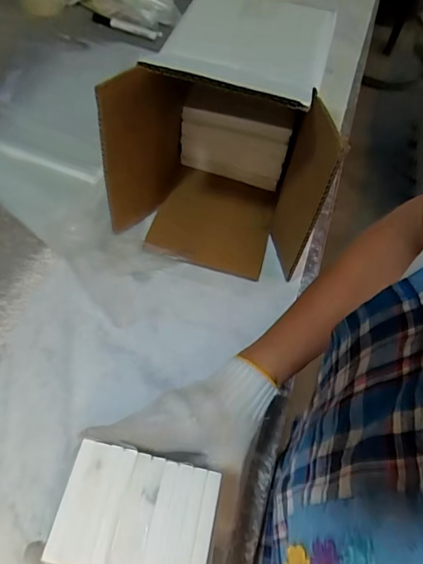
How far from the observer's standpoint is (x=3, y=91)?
2.505ft

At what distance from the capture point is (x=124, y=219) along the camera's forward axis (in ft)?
1.935

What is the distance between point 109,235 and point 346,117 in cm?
54.5

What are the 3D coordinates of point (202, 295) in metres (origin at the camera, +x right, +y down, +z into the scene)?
(-0.011, 0.018, 0.567)

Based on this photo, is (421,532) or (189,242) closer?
(421,532)

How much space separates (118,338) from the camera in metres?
0.522

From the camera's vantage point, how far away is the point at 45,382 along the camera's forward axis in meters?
0.487

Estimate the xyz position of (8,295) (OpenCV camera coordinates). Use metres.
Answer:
(-0.255, 0.018, 0.555)

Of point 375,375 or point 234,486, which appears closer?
point 375,375

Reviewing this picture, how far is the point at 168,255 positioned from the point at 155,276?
3.2cm

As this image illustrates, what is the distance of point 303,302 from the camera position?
42.6 cm

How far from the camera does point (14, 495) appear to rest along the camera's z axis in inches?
16.61

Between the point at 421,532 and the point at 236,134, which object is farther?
the point at 236,134

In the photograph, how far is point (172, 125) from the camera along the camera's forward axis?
624 millimetres

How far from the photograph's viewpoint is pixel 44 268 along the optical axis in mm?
581

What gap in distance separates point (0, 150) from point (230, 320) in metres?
0.426

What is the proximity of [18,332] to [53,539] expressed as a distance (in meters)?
0.293

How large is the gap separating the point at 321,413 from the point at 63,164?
54.2 cm

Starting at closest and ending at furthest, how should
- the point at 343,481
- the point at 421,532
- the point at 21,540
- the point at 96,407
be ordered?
1. the point at 421,532
2. the point at 343,481
3. the point at 21,540
4. the point at 96,407

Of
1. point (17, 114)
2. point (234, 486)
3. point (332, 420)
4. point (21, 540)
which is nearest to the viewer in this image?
point (332, 420)

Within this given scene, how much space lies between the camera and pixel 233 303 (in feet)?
1.850

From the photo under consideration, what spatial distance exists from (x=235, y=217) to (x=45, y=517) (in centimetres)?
43.3

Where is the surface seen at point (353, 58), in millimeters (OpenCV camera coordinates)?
(419, -659, 1329)
